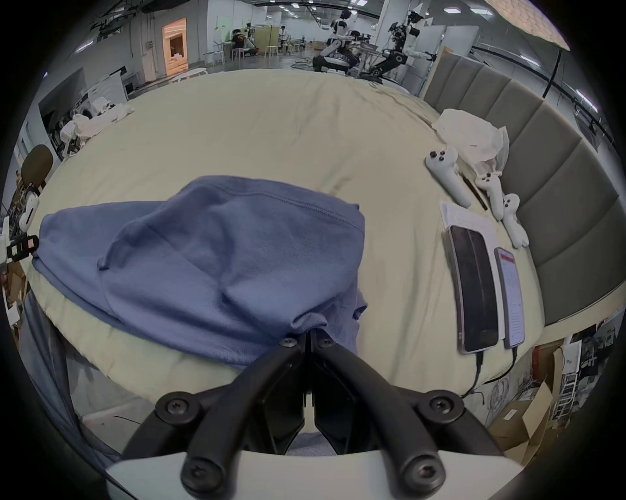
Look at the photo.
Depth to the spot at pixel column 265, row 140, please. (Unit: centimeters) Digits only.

24.8

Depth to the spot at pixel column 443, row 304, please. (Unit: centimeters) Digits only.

17.5

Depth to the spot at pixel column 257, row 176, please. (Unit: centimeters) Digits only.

21.3

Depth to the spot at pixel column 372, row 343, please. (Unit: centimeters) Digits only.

15.2

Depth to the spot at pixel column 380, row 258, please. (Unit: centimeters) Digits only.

18.8

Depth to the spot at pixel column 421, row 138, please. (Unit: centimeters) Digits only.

34.1

